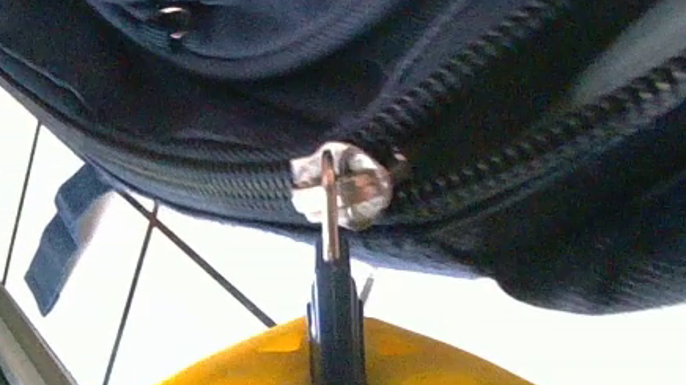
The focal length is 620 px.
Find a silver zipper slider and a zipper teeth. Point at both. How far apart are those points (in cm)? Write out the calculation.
Silver zipper slider: pixel (362, 178), depth ~ 9.7 cm
Zipper teeth: pixel (597, 124), depth ~ 8.3 cm
Gap across the image ~ 3.2 cm
Depth gap = 9.7 - 8.3 = 1.4 cm
Distance = sqrt(gap across the image**2 + depth gap**2) = sqrt(3.2**2 + 1.4**2) = 3.5 cm
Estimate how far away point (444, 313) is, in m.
0.171
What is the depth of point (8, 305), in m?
0.328
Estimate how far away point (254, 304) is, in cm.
21.6
